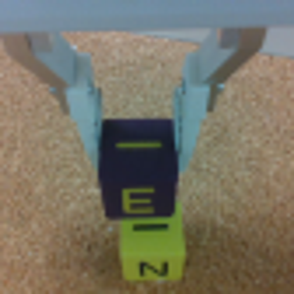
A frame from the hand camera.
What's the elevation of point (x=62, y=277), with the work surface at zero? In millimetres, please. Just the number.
0
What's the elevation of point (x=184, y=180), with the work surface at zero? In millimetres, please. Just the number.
0
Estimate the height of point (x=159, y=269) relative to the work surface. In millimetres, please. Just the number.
18
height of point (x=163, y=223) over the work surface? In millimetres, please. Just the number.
37
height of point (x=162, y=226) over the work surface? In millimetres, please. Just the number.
37
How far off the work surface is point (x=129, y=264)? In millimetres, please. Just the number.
25
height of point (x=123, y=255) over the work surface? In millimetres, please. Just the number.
36
